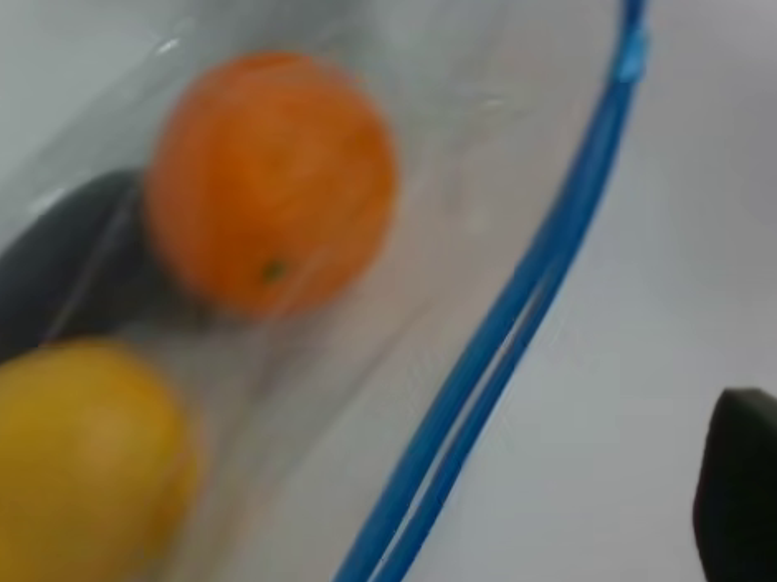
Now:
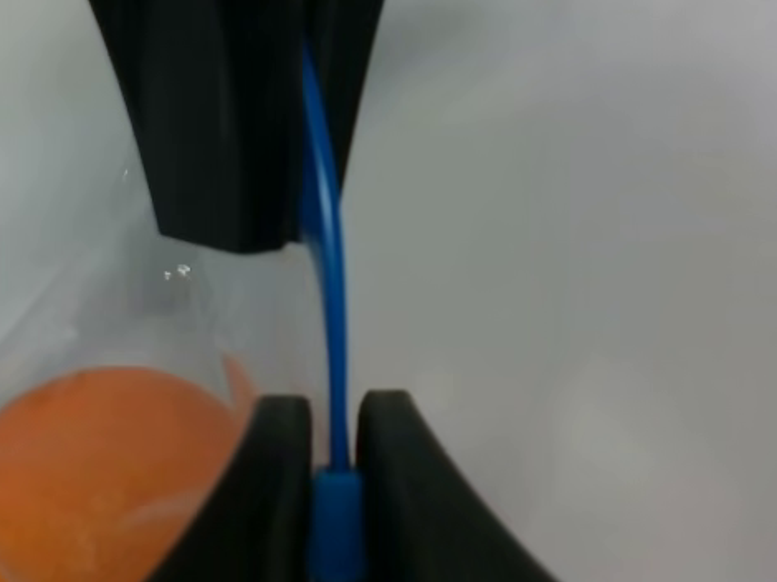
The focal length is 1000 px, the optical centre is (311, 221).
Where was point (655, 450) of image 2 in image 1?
[658, 141]
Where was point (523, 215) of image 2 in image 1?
out of view
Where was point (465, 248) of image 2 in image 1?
[513, 5]
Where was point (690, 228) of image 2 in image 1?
[689, 3]
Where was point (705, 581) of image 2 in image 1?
[689, 217]
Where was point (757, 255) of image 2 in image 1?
[735, 23]
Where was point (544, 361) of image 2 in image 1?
[577, 85]
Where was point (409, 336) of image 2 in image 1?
[465, 65]
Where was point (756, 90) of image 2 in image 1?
out of view
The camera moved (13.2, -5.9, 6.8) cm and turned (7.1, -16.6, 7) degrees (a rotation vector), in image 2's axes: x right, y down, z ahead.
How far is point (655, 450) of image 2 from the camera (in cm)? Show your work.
Same point in image 1: (658, 141)
Lens distortion: small
Without the rotation = (658, 141) rotated by (-7.1, 16.6, -7) degrees = (1020, 195)
Parallax in x = 1020 − 655 = 365 px
Pixels from centre = 1020 − 311 = 709 px
Depth = (focal length × move right − pixels from centre × move ahead) ÷ parallax = (1000 × 13.2 − 709 × 6.8) ÷ 365 = (13200 − 4821.2) ÷ 365 = 8378.8 ÷ 365 = 23.0 cm
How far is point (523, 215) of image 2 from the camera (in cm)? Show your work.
Same point in image 1: out of view, so can't triangulate
Estimated depth ≈ 27.5 cm
